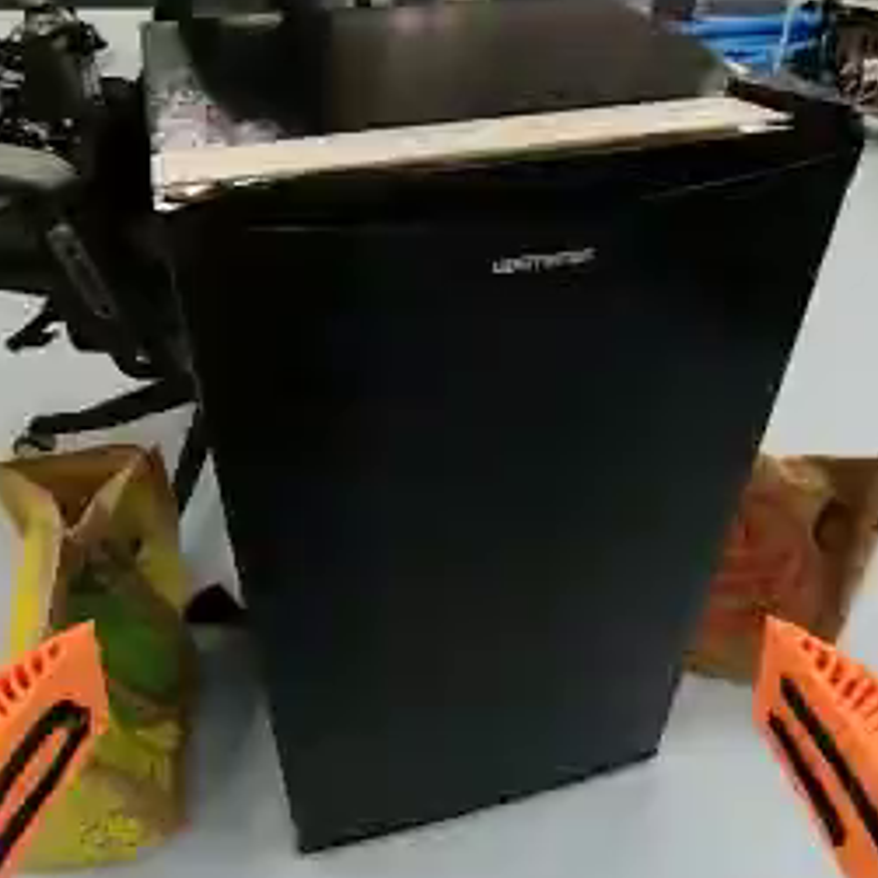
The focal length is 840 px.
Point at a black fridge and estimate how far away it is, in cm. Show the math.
Location: (484, 372)
Edge pixels: (212, 442), (798, 324)
Size in the image = √((798 − 212)² + (442 − 324)²) = 598 px
Physical size ≈ 45.1 cm
Depth = focal length × physical size / size in the image = 840 × 45.1 / 598 = 63.4 cm
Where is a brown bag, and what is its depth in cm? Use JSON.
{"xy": [813, 512], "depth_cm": 107.9}
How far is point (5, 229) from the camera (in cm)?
114.4
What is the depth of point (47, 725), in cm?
15.8
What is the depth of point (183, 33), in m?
0.744
